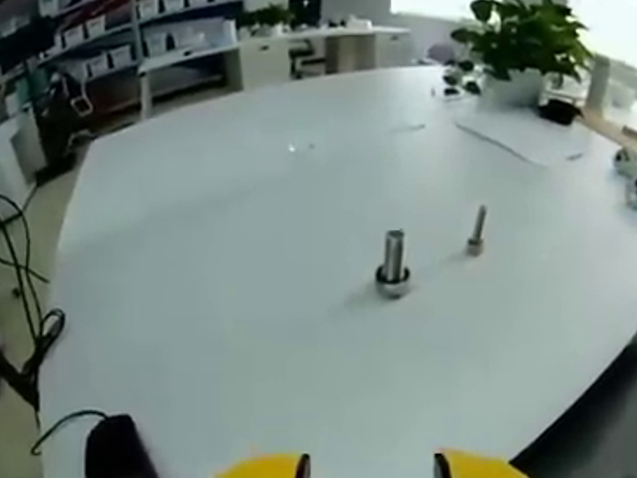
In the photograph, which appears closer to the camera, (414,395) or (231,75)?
(414,395)

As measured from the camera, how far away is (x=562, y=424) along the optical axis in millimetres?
235

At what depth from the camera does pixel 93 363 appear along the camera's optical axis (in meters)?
0.327

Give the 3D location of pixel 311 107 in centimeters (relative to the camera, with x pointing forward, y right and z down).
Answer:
(91.4, -2.4, -34.0)

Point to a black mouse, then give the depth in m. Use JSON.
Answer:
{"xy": [121, 475], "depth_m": 0.213}

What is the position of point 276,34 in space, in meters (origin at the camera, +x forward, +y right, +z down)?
(3.133, -0.446, -1.958)

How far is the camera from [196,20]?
14.319 feet

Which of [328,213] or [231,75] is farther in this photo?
[231,75]

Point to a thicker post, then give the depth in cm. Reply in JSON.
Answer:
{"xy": [393, 262], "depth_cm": 34.6}

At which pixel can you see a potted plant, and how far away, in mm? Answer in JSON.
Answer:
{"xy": [529, 47], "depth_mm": 790}

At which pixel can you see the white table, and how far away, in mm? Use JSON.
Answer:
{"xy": [222, 269], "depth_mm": 424}

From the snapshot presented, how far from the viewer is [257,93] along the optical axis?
1.103m

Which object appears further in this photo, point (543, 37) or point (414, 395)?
point (543, 37)

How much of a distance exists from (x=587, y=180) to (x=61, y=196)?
138.58 inches

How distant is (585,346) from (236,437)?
0.340 meters

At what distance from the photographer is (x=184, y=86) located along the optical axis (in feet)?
15.257

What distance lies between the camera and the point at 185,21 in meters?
4.328

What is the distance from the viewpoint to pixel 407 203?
50.7 centimetres

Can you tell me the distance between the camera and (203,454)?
0.248 m

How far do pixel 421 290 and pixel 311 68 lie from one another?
181.24 inches

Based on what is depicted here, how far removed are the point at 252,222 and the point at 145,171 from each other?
0.357m

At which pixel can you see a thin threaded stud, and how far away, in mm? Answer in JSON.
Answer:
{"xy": [479, 229], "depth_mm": 398}
